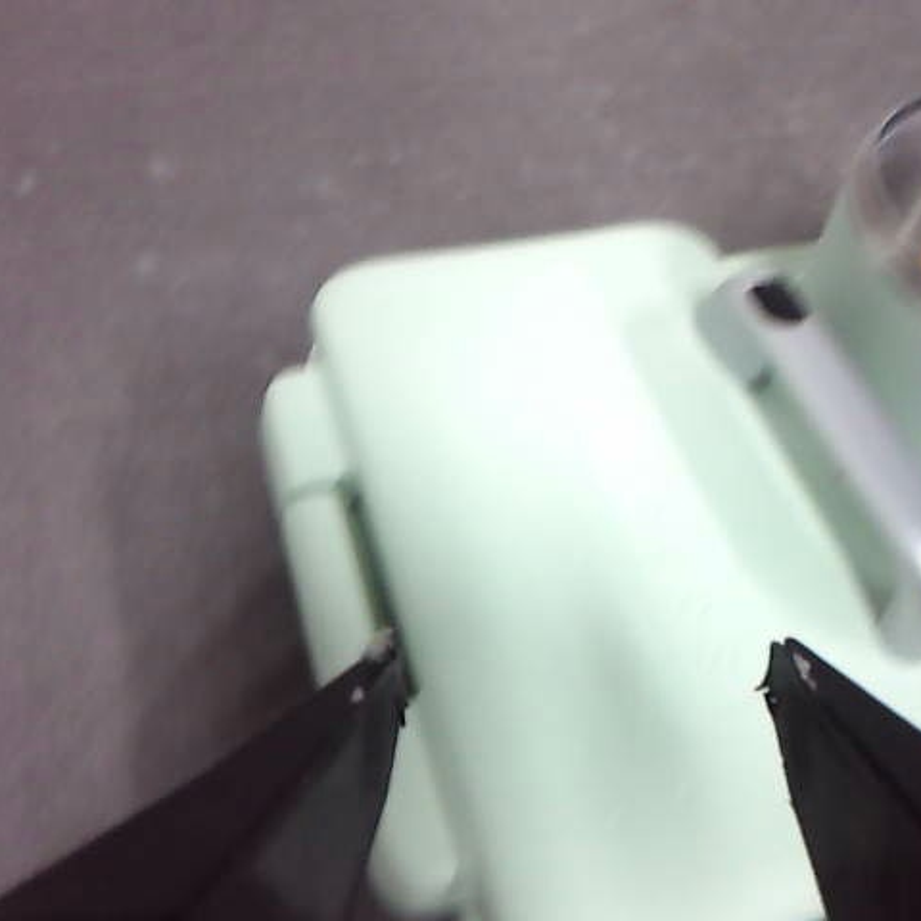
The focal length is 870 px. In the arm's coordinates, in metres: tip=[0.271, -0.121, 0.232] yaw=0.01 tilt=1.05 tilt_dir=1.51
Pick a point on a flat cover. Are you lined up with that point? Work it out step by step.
Flat cover: at (574, 499)
Where the gripper would land if it went straight down: (530, 885)
Offset right in the image ≈ 0.009 m
Offset up in the image ≈ 0.111 m
Image right, in the arm's axes = (cos(yaw), sin(yaw)) = (cos(0.01), sin(0.01)) = (1.000, 0.010)
Image up, in the arm's axes = (-sin(yaw), cos(yaw)) = (-0.010, 1.000)
Move = offset right * image right + offset up * image up = 0.009 * (1.000, 0.010) + 0.111 * (-0.010, 1.000) = (0.008, 0.111) m
Target = tip + move = (0.271, -0.121) + (0.008, 0.111) = (0.279, -0.010) m
Distance to move = sqrt(0.008^2 + 0.111^2) = 0.111 m
Lined up (within 0.02 m)? 0.111 >= 0.02, so no
